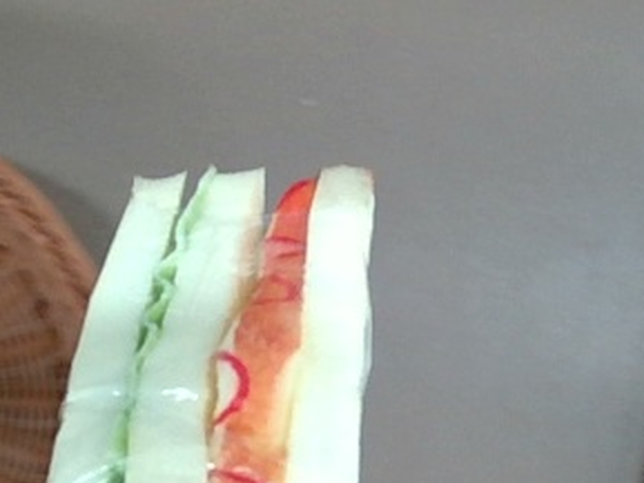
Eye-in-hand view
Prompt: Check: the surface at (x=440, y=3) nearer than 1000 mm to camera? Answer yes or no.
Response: Yes.

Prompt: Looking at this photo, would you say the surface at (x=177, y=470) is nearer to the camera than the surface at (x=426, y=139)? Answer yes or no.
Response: Yes.

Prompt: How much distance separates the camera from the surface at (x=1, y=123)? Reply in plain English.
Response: Approximately 463 mm.

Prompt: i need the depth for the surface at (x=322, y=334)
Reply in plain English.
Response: I'd estimate 154 mm.

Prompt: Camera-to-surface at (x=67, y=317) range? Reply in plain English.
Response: Depth: 425 mm.

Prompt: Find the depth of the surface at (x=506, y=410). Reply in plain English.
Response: The camera is 468 mm from the surface at (x=506, y=410).

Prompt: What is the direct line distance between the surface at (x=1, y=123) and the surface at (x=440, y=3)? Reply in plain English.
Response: roughly 241 mm

